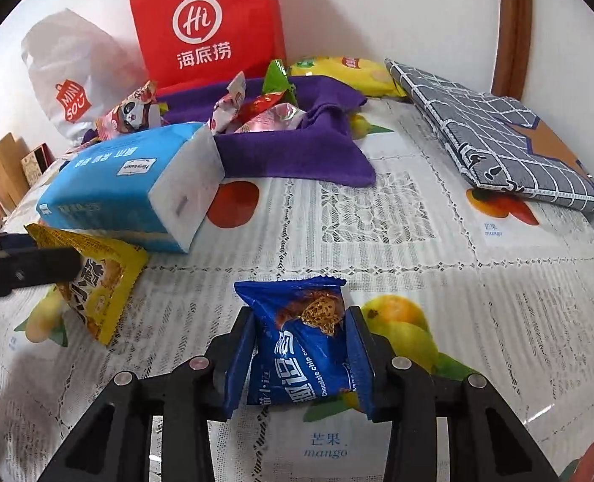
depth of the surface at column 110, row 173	13.1 centimetres.
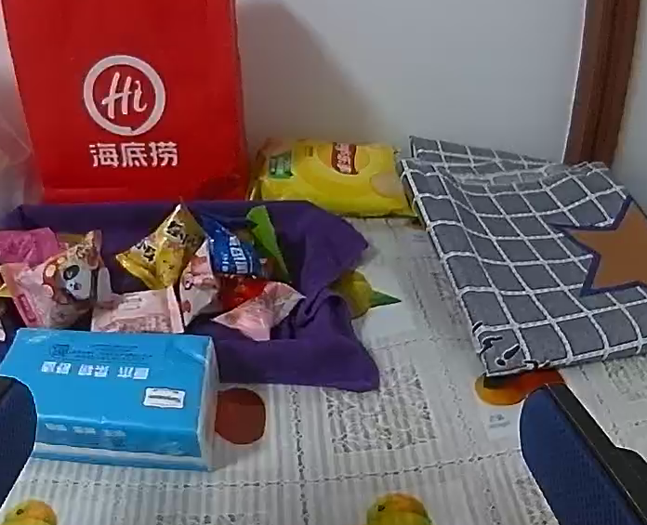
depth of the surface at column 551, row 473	9.9 centimetres.
